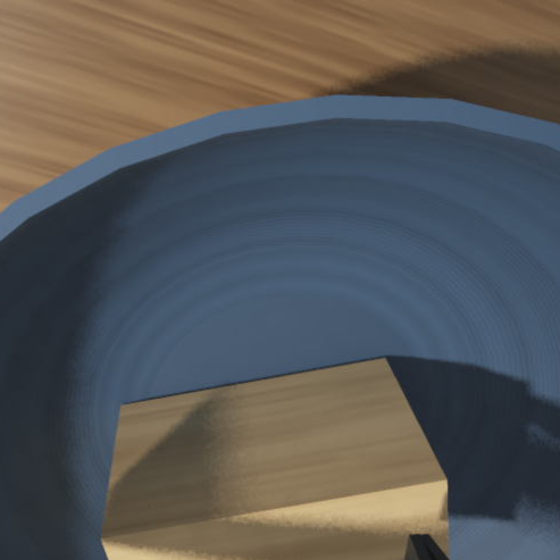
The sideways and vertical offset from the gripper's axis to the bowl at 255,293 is 1.3 cm right and 2.3 cm up.
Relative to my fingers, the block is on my right.
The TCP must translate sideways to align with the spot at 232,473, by 0.7 cm right.
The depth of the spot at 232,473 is 13.3 cm.
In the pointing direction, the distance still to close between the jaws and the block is 1.4 cm.
